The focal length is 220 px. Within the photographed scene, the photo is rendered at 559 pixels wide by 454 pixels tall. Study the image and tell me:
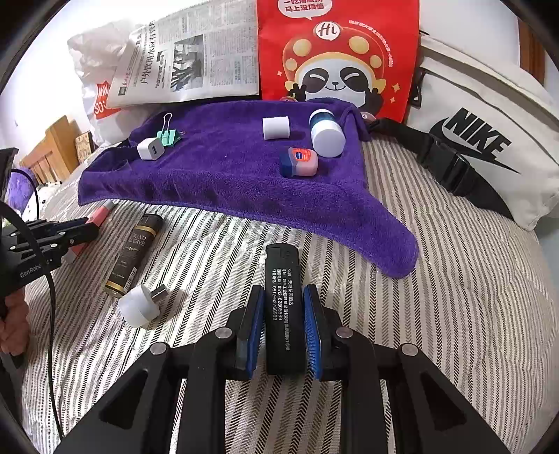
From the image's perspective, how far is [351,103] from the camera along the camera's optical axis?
0.800 ft

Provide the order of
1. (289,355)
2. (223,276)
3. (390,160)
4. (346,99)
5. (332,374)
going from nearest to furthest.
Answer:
1. (332,374)
2. (289,355)
3. (223,276)
4. (390,160)
5. (346,99)

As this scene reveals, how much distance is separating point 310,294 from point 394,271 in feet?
0.201

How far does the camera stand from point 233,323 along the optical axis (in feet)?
0.282

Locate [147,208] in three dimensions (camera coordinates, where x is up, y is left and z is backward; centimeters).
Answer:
(2.8, 13.7, -18.3)

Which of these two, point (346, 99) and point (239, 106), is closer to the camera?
point (346, 99)

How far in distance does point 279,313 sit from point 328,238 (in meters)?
0.067

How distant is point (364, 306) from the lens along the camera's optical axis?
119 mm

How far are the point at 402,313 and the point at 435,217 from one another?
0.362 ft

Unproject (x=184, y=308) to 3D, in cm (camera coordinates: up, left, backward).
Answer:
(-4.5, 6.3, -12.1)

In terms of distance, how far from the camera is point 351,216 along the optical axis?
13.2cm

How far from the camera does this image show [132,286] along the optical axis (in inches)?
5.10

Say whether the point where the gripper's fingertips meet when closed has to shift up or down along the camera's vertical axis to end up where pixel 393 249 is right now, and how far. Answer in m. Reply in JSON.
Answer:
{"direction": "up", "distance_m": 0.029}

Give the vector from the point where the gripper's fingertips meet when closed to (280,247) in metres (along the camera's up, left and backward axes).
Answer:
(0.030, 0.004, -0.003)

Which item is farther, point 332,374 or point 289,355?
point 289,355

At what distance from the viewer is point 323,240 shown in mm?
152

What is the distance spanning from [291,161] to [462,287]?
179 millimetres

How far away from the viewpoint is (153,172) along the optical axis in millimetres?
157

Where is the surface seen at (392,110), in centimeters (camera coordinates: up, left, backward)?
(18.9, -16.2, -25.0)

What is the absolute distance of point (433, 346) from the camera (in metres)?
0.096

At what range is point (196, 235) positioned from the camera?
0.160 m

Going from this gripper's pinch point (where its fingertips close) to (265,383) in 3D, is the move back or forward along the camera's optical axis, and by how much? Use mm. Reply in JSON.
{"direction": "back", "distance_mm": 36}

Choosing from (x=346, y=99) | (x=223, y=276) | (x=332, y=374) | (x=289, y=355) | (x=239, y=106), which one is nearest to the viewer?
(x=332, y=374)

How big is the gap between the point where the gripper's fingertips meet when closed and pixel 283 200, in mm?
62

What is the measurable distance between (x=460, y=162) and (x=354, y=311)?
0.208 m

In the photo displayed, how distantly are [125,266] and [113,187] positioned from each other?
4.66 inches

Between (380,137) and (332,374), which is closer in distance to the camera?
(332,374)
